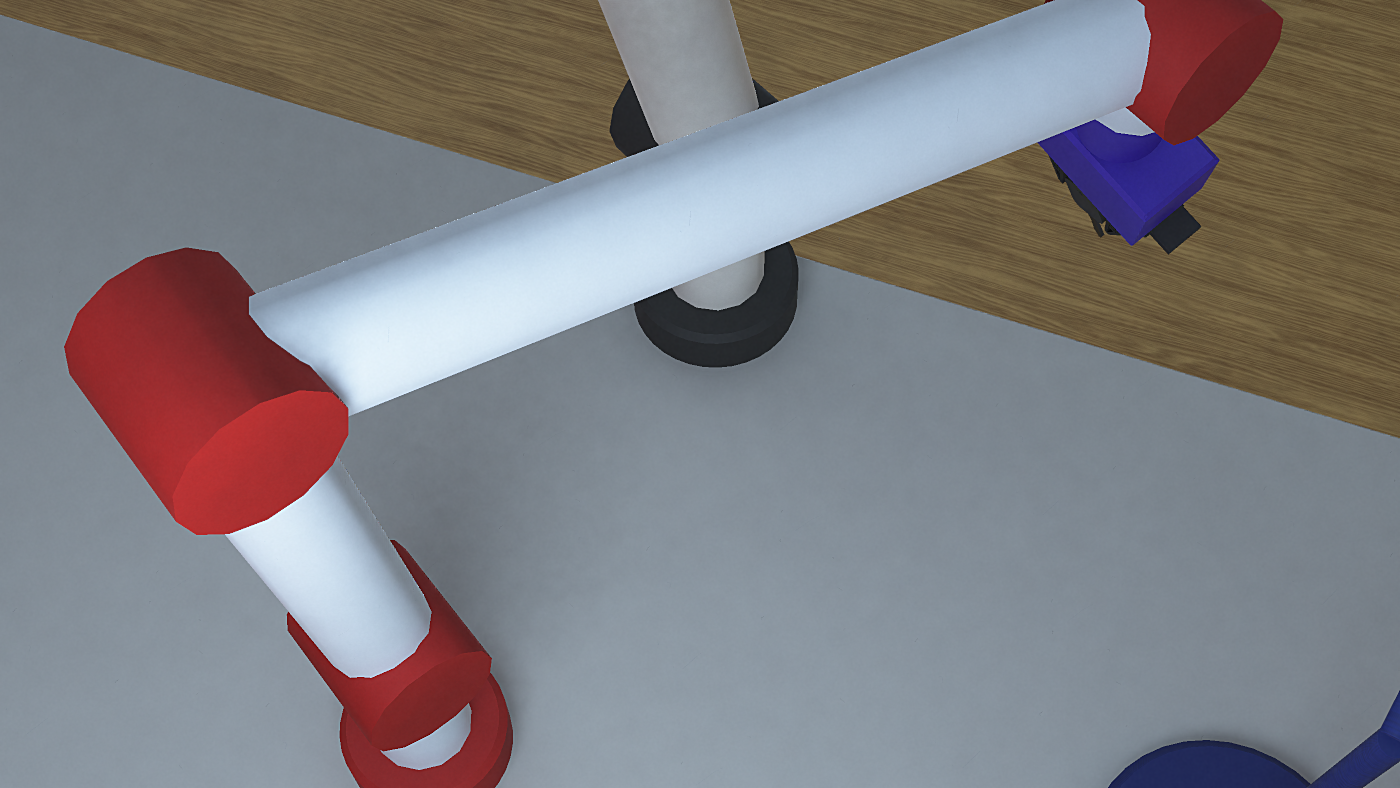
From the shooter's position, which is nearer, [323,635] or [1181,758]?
[323,635]

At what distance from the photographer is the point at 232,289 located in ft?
1.988

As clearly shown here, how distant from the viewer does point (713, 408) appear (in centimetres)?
106.5

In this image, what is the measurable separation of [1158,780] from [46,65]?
84.1 centimetres

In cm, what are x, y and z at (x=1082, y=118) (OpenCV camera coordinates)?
(15.3, -11.0, 72.0)

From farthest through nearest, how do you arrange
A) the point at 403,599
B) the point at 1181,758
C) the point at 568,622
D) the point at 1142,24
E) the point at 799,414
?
the point at 799,414 → the point at 568,622 → the point at 1181,758 → the point at 403,599 → the point at 1142,24

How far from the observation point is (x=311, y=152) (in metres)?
1.165

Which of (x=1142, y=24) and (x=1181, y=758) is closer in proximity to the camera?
(x=1142, y=24)

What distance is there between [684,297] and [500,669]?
0.794 feet

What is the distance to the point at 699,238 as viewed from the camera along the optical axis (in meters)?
0.649

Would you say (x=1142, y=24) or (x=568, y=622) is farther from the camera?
(x=568, y=622)

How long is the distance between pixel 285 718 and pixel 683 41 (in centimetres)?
42.6

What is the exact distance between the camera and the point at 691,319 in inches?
41.53

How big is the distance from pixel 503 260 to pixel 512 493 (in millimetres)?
431

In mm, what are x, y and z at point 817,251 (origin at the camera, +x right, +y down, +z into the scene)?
(130, -158, 1990)

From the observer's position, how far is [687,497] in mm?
1035

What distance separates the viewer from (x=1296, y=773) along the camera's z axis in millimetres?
933

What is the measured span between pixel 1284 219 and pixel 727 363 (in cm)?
114.0

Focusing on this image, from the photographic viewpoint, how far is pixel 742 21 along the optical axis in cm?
215.9

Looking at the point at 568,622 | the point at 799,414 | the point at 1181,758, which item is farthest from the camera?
the point at 799,414

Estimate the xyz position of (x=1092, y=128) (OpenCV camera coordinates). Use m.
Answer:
(0.183, -0.124, 0.841)

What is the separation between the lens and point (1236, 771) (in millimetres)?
931

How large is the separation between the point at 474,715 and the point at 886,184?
15.74 inches
